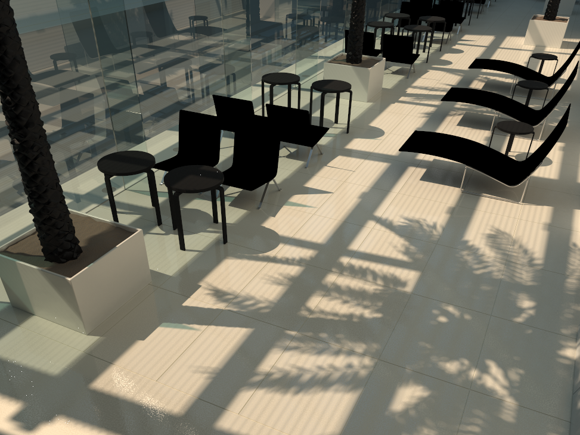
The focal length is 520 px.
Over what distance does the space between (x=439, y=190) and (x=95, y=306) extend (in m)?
5.06

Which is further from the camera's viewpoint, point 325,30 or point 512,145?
point 325,30

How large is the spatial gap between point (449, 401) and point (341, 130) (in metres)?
6.46

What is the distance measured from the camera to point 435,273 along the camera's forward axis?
5.84 metres

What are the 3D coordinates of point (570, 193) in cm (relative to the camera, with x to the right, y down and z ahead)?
(403, -32, 770)

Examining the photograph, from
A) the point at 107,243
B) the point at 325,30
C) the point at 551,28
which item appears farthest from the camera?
the point at 551,28

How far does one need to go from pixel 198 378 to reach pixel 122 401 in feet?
2.15

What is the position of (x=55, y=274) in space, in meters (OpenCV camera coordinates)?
(-2.09, 0.50, 4.59)

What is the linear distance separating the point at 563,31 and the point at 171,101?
41.0 ft

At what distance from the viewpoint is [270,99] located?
31.7ft

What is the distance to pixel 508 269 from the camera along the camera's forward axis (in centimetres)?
595

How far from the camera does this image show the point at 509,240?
6.51m

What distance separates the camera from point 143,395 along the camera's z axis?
416 centimetres

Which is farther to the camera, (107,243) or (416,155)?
(416,155)

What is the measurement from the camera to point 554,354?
4706 mm

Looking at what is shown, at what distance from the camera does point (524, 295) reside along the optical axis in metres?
5.50

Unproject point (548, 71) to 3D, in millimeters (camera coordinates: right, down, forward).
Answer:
(6371, -3528, 13709)

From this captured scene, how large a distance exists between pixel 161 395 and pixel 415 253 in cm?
344

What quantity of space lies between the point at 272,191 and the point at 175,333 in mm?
3213

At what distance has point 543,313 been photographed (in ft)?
17.2

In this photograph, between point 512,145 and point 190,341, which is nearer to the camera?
point 190,341

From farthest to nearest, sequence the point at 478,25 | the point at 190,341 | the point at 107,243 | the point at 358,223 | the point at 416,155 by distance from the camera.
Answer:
the point at 478,25 → the point at 416,155 → the point at 358,223 → the point at 107,243 → the point at 190,341

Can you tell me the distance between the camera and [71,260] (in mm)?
4845
